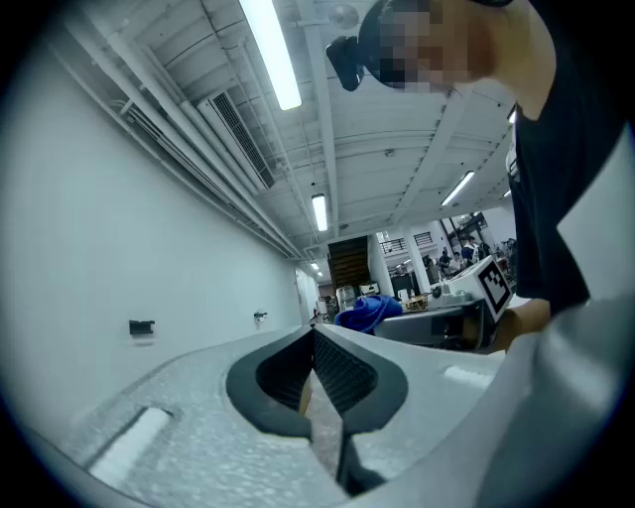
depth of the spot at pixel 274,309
2.95 m
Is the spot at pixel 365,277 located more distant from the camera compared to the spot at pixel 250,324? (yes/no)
yes
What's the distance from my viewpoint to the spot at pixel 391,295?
3.64 m
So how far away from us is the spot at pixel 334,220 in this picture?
3.19 m
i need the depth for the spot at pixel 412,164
2.09 m
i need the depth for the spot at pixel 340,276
4.85 m
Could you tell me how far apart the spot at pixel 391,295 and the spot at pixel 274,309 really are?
2.95 m
